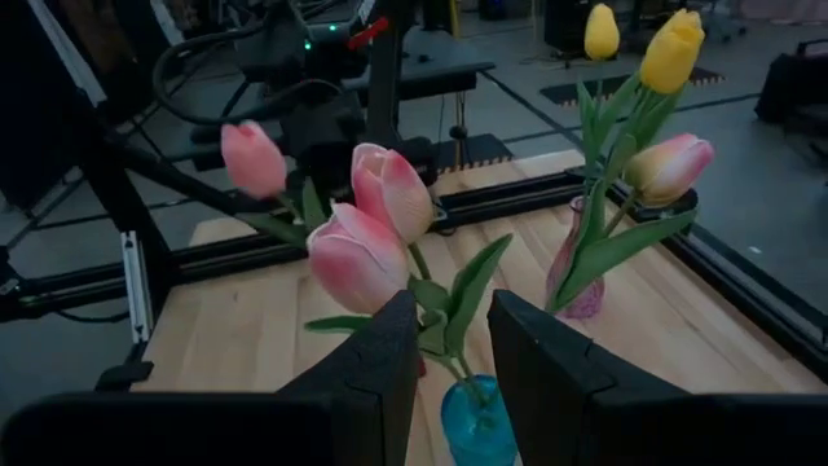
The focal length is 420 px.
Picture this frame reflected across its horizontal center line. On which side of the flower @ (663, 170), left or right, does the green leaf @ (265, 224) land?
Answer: left
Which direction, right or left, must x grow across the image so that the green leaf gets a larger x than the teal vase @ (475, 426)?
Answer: left
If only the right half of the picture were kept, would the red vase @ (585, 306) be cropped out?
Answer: no
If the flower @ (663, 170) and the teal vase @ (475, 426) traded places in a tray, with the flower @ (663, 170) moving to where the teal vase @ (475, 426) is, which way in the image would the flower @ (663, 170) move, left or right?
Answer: left
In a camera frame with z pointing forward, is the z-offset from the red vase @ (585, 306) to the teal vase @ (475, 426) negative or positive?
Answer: negative
